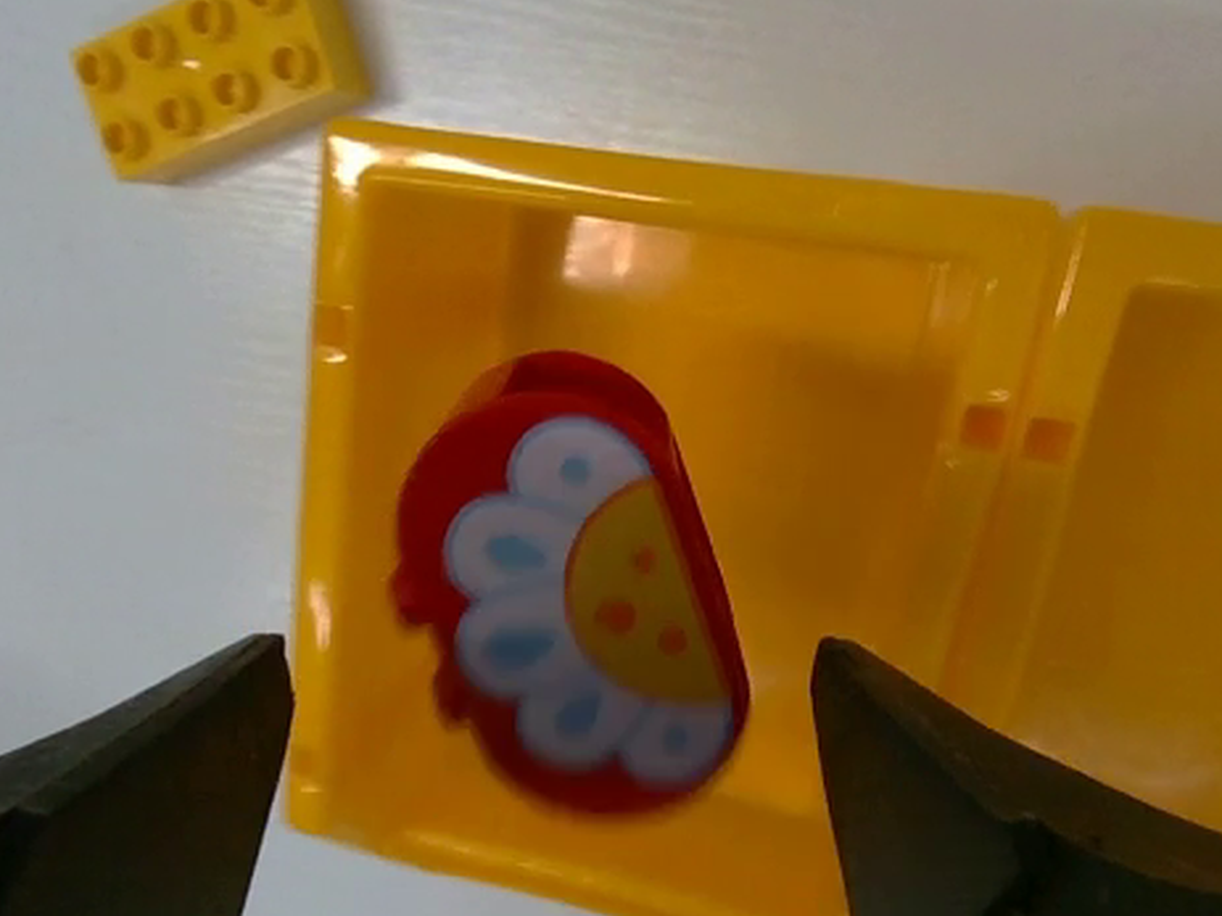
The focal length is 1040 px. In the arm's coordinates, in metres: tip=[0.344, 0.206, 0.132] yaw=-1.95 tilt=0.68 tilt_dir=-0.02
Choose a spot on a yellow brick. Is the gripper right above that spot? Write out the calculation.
Yellow brick: at (238, 64)
Spot straight below the gripper: (692, 505)
Offset right in the image: about -0.103 m
Offset up in the image: about 0.101 m
Image right, in the arm's axes = (cos(yaw), sin(yaw)) = (cos(-1.95), sin(-1.95)) = (-0.370, -0.929)
Image up, in the arm's axes = (-sin(yaw), cos(yaw)) = (0.929, -0.370)
Move = offset right * image right + offset up * image up = -0.103 * (-0.370, -0.929) + 0.101 * (0.929, -0.370) = (0.132, 0.058) m
New position = tip + move = (0.344, 0.206) + (0.132, 0.058) = (0.476, 0.264) m
Distance to move = sqrt(0.132^2 + 0.058^2) = 0.144 m
Lined up (within 0.02 m)? 0.144 >= 0.02, so no
